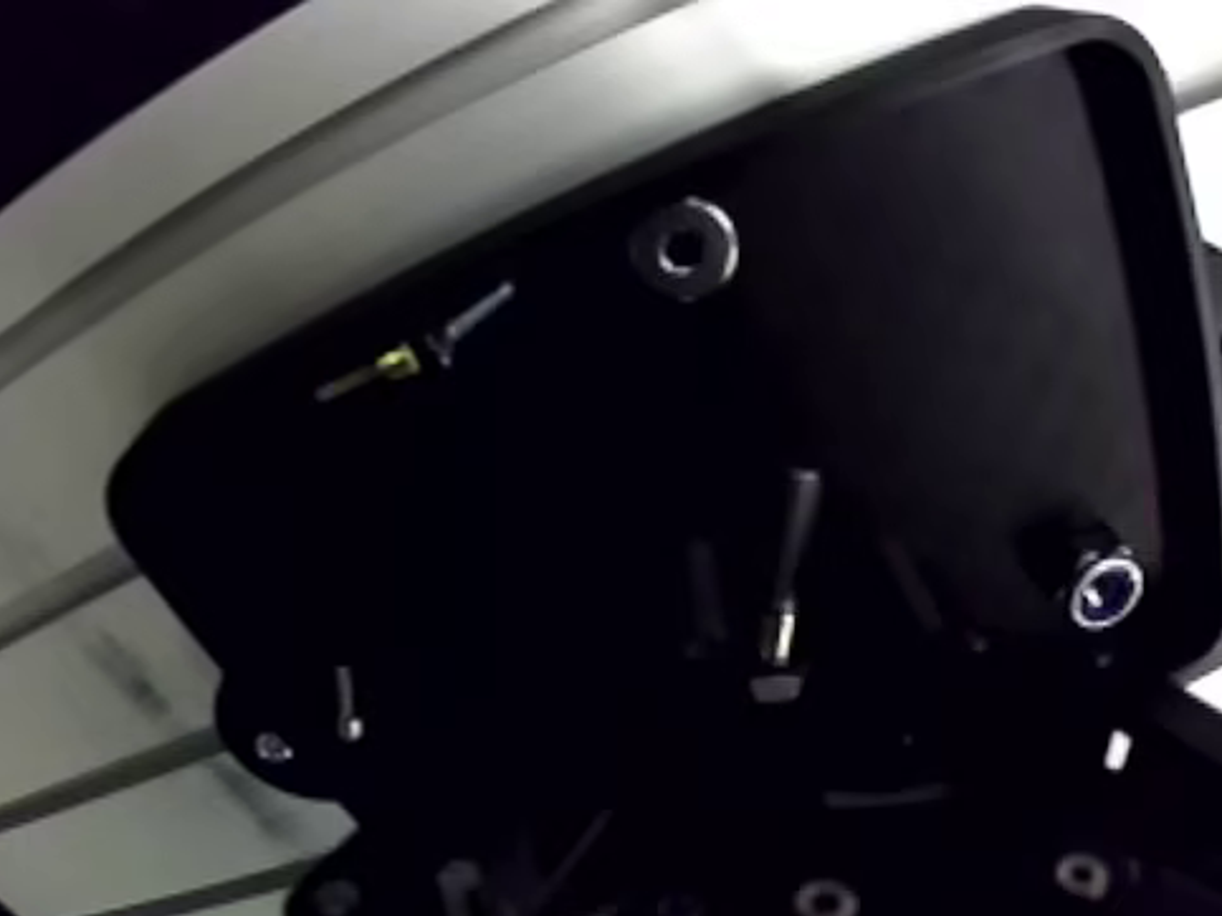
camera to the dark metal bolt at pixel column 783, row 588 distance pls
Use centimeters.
18.0

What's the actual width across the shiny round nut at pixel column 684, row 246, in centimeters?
1.7

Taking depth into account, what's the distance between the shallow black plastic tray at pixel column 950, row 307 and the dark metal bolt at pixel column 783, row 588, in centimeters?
6.0

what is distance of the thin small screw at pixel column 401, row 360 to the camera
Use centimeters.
15.8

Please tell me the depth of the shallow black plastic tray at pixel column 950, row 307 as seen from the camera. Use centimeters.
16.3

